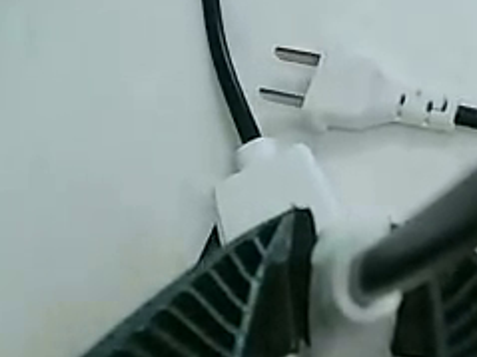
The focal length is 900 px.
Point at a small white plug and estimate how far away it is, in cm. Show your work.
Pixel: (350, 94)
Edges: (356, 129), (361, 57)
Size in the image = √((361 − 356)² + (129 − 57)²) = 72 px
True size ≈ 1.7 cm
Depth = focal length × true size ÷ size in the image = 900 × 1.7 ÷ 72 = 21.2 cm
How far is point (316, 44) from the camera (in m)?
0.244
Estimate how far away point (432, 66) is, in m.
0.231
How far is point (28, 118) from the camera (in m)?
0.262
